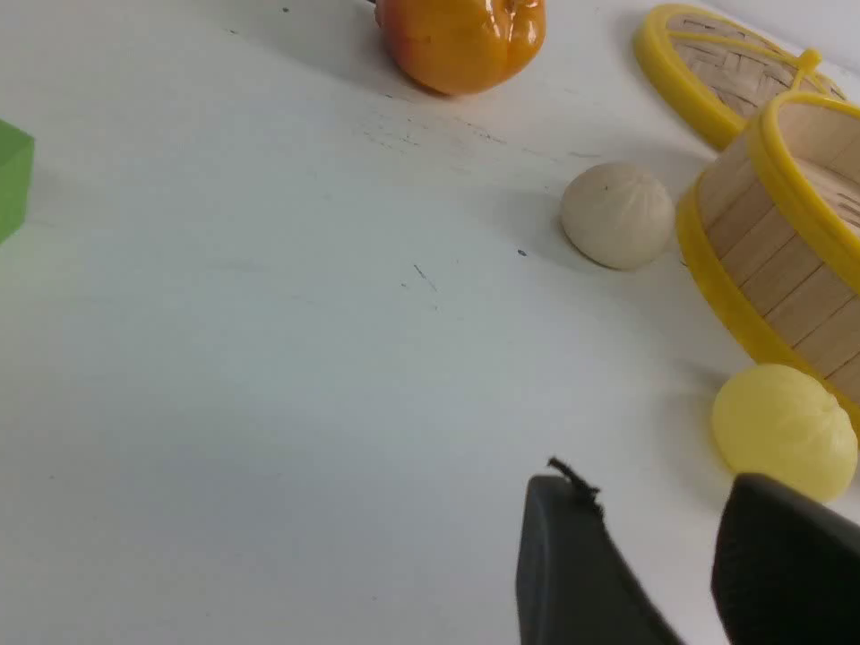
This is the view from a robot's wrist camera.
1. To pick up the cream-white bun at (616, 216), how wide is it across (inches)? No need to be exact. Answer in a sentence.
The real-world width of the cream-white bun at (616, 216) is close to 2 inches.
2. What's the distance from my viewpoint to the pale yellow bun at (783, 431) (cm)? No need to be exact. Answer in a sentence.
From where the picture was taken, the pale yellow bun at (783, 431) is about 29 centimetres away.
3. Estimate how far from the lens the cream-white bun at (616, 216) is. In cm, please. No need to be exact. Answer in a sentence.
The range from the camera to the cream-white bun at (616, 216) is 35 centimetres.
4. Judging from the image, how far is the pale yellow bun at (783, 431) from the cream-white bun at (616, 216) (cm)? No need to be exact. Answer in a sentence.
The segment joining the pale yellow bun at (783, 431) and the cream-white bun at (616, 216) has a length of 11 centimetres.
